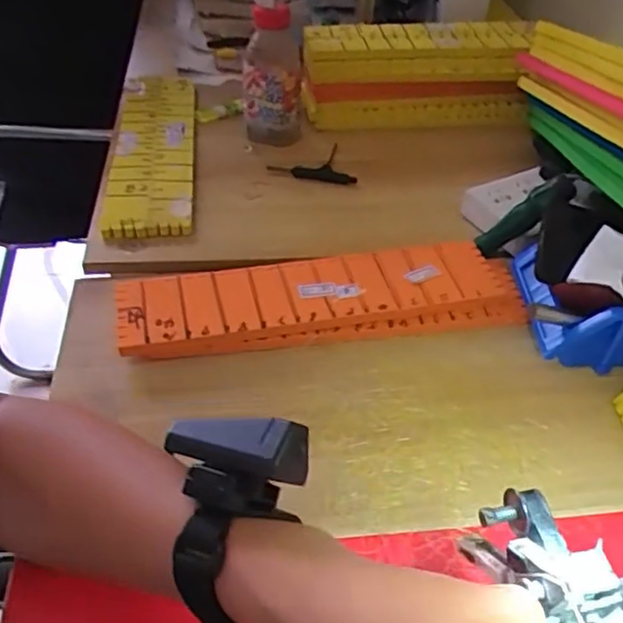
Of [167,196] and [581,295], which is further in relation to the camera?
[167,196]

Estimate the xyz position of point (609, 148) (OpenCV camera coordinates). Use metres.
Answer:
(0.312, -0.170, 0.662)

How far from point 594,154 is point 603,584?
51.8 centimetres

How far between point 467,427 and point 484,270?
0.596ft

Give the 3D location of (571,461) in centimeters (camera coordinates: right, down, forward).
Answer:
(20.4, 11.7, 49.6)

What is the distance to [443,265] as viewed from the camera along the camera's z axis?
0.61 meters

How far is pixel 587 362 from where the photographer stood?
1.756 feet

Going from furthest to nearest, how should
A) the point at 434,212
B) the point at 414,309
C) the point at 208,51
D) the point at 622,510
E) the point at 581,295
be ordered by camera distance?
the point at 208,51, the point at 434,212, the point at 414,309, the point at 581,295, the point at 622,510

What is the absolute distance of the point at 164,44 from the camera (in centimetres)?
108.4

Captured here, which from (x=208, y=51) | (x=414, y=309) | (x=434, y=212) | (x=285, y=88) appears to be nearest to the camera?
(x=414, y=309)

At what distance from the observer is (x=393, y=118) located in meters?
0.87

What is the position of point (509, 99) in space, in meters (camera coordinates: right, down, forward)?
(0.267, -0.286, 0.856)

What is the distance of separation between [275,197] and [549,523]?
0.52m

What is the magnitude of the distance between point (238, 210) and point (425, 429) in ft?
1.16

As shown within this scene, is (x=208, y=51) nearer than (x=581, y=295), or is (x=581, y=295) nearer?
(x=581, y=295)

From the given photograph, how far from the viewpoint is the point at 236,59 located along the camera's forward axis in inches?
39.87

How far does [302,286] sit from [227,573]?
32.8cm

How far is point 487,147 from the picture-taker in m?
0.84

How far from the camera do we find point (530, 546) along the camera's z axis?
309 mm

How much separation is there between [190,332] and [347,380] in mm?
141

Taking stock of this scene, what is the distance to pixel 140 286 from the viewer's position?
580 mm

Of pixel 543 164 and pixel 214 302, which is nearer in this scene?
pixel 214 302

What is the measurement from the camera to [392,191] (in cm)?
74.1
